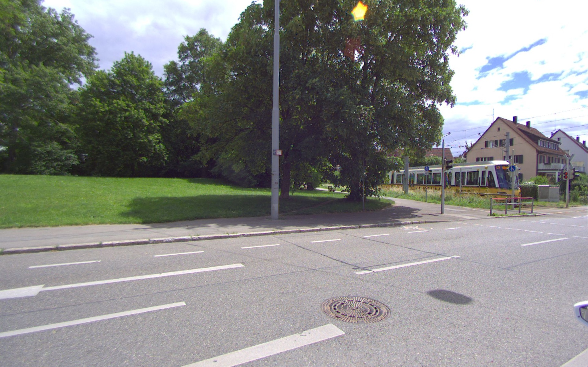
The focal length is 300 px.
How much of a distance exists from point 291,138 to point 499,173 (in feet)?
70.3

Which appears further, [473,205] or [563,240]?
[473,205]

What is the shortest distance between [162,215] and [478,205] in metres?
20.6

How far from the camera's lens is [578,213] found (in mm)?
17760

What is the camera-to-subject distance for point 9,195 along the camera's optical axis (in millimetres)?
14448

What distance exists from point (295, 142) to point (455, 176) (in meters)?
24.7

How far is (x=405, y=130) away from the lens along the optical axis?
575 inches

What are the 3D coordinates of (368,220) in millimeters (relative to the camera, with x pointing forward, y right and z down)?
(12159, 2901, 1331)

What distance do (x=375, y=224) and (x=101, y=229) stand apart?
9.21m

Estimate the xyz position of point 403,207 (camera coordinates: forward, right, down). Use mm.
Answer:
(17511, 6221, 1213)

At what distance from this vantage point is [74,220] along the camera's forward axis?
9713 mm

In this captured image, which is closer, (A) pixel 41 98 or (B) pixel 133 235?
(B) pixel 133 235

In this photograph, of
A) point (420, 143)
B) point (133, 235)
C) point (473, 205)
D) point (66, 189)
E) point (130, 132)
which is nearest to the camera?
point (133, 235)

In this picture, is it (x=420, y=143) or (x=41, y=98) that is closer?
(x=420, y=143)

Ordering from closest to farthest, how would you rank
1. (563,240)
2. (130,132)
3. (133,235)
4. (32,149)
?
(133,235) → (563,240) → (130,132) → (32,149)

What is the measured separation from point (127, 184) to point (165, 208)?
13985mm

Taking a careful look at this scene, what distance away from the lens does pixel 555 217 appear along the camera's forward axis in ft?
50.6

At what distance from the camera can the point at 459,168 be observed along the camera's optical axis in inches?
1108

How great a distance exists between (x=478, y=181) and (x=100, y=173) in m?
38.3

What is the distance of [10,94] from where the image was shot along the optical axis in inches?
1269

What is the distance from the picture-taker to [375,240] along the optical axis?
841 centimetres

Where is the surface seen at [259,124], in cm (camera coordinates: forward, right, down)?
(1686, -203, -332)

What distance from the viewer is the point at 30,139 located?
36.2 m
